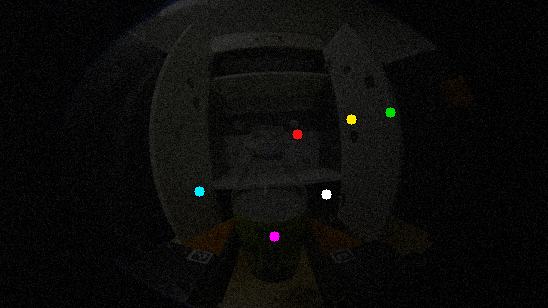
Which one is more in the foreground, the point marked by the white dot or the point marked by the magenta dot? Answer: the point marked by the magenta dot
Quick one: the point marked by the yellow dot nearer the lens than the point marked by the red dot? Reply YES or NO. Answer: YES
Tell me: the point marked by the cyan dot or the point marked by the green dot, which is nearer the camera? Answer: the point marked by the green dot
